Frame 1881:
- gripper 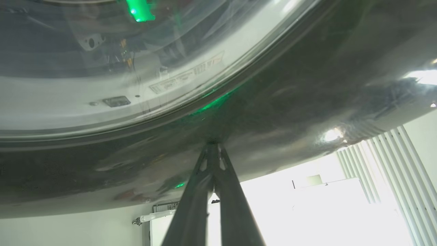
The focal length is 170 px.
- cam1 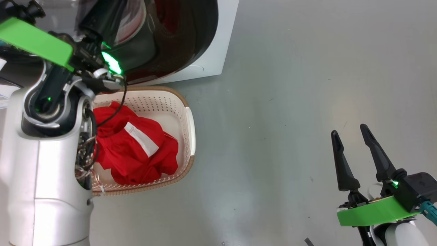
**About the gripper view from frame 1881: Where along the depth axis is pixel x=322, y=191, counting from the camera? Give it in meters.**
1.32 metres

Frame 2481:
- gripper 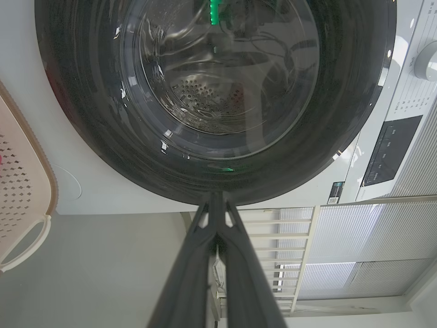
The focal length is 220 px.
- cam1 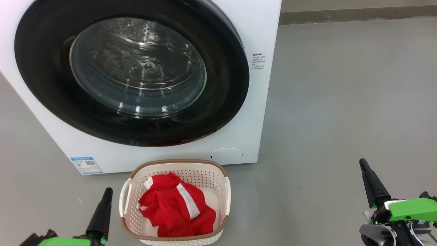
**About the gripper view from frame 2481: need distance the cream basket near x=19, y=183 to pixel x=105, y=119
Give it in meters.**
0.22 metres

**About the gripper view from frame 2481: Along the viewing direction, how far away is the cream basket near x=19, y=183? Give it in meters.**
0.41 metres

